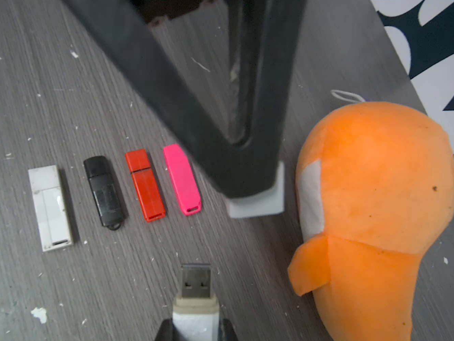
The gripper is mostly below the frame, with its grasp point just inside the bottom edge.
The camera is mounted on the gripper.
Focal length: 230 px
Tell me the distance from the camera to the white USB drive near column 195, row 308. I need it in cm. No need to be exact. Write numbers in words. Nine centimetres.
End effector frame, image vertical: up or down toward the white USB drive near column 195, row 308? Up.
